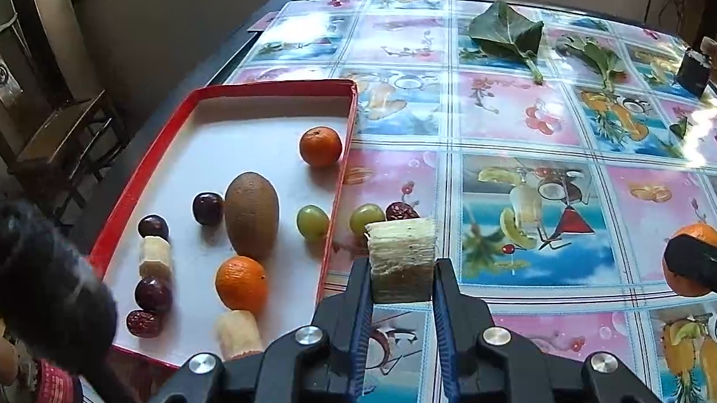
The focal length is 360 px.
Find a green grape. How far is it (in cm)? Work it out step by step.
Position in the image: (313, 222)
Endpoints: (312, 204), (312, 242)
Span in the image = 242 − 204 = 38 px
Actual span ≈ 2.6 cm
Distance from the camera = focal length × actual span ÷ span in the image = 360 × 2.6 ÷ 38 = 24.6 cm
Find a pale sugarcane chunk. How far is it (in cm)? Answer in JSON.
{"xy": [401, 255], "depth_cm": 11.3}
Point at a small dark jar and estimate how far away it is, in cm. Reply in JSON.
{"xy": [696, 71], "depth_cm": 38.4}
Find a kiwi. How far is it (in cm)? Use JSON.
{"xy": [252, 214], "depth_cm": 21.5}
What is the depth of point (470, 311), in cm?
9.1
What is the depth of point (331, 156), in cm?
28.4
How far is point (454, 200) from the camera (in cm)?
27.4
